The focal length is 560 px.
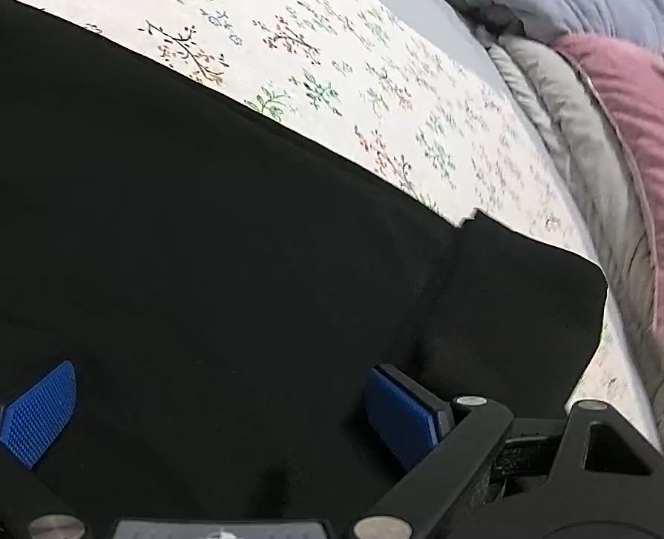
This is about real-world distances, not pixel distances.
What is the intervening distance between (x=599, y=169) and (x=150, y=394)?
0.697 m

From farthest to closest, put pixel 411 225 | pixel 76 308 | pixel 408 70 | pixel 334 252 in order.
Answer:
pixel 408 70 → pixel 411 225 → pixel 334 252 → pixel 76 308

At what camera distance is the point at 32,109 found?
0.537ft

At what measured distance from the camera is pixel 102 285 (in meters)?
0.158

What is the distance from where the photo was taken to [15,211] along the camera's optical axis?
5.75 inches

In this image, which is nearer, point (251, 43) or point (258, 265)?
point (258, 265)

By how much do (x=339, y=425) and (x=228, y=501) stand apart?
0.183 feet

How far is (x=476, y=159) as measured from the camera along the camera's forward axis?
1.565 feet

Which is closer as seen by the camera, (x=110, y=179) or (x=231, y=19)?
(x=110, y=179)

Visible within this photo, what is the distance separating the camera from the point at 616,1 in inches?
39.08

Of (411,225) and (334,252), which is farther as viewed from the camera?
(411,225)

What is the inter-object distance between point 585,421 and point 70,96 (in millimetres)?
186

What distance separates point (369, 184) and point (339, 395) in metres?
0.122

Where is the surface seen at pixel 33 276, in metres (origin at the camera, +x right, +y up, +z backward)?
(-0.084, -0.003, -0.143)

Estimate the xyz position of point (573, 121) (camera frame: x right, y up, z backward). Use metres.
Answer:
(0.360, 0.204, -0.736)

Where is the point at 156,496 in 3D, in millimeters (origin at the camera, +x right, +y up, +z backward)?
(-45, -62, -137)

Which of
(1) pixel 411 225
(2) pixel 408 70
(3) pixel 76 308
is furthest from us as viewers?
(2) pixel 408 70

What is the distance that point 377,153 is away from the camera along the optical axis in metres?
0.340

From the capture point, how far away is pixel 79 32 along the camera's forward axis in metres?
0.192

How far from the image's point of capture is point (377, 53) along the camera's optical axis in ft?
1.488

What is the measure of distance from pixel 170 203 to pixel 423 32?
549 mm

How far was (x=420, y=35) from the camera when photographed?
0.619 m

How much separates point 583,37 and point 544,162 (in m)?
0.329
